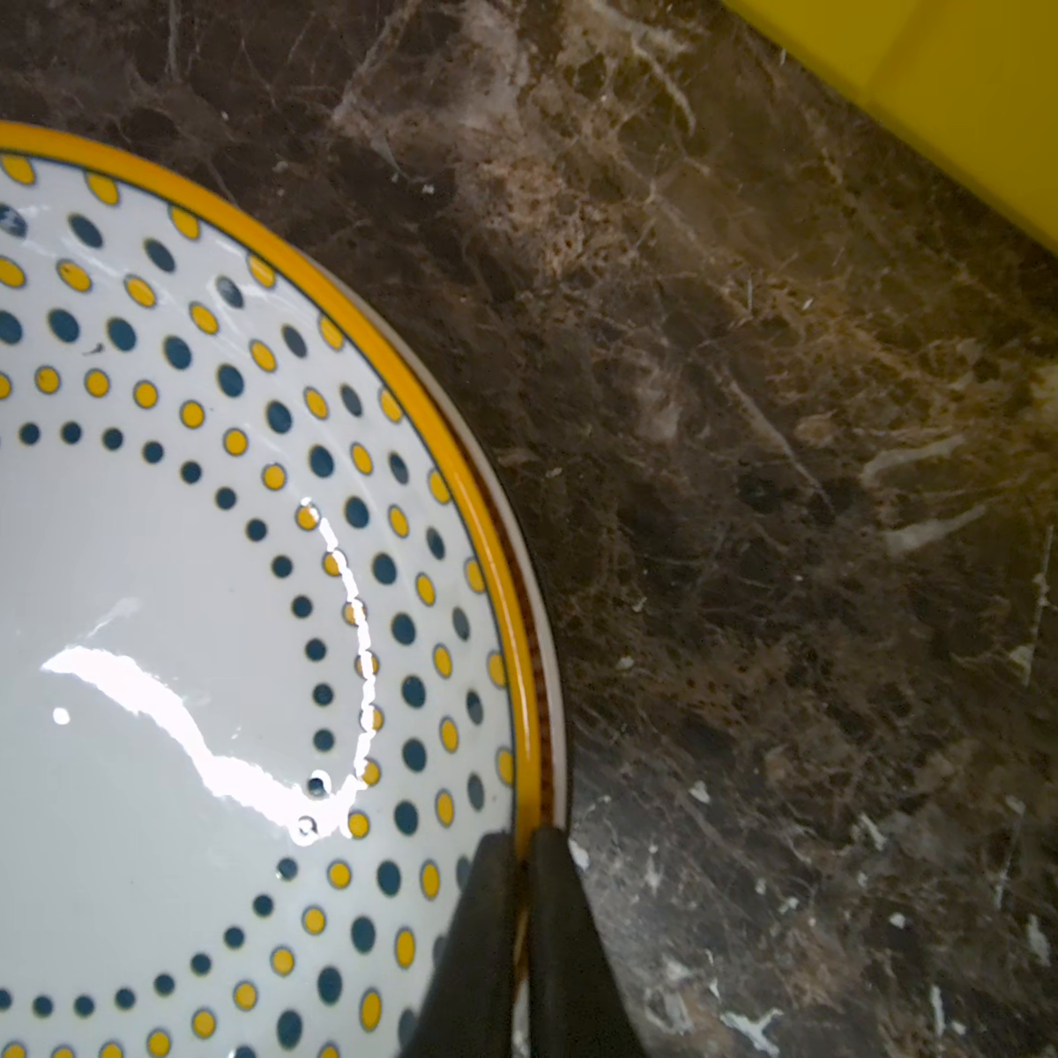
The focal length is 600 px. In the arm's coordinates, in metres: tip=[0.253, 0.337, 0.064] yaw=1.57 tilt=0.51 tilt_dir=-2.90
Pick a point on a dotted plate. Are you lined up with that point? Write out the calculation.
Dotted plate: pixel (108, 729)
Where the gripper would land: (545, 748)
Offset right in the image ≈ -0.094 m
Offset up in the image ≈ 0.010 m
Image right, in the arm's axes = (cos(yaw), sin(yaw)) = (cos(1.57), sin(1.57)) = (0.001, 1.000)
Image up, in the arm's axes = (-sin(yaw), cos(yaw)) = (-1.000, 0.001)
Move = offset right × image right + offset up × image up = -0.094 × (0.001, 1.000) + 0.010 × (-1.000, 0.001) = (-0.010, -0.094) m
Target = tip + move = (0.253, 0.337) + (-0.010, -0.094) = (0.243, 0.243) m
Length of the move = √((-0.010)² + (-0.094)²) = 0.095 m
Lined up (within 0.02 m)? 0.095 ≥ 0.02, so no
